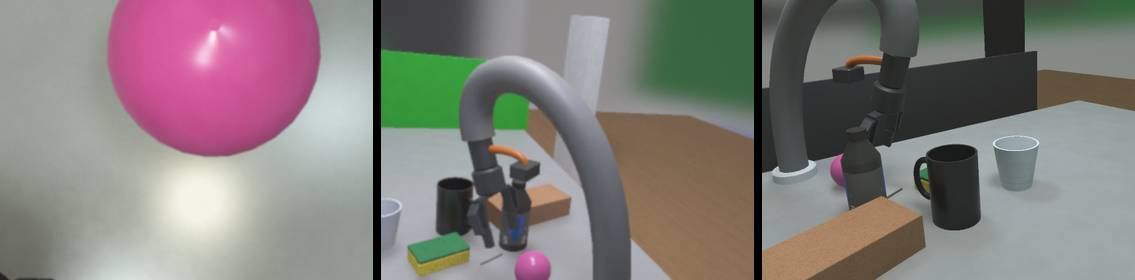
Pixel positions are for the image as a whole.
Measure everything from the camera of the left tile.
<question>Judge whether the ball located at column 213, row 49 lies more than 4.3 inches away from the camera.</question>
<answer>yes</answer>
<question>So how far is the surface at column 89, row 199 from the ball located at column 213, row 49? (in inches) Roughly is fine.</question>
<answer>4 inches</answer>
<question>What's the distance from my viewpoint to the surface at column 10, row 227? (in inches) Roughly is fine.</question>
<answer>8 inches</answer>
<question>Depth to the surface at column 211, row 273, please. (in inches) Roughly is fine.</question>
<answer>8 inches</answer>
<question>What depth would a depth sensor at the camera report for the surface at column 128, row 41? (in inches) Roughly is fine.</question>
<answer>6 inches</answer>
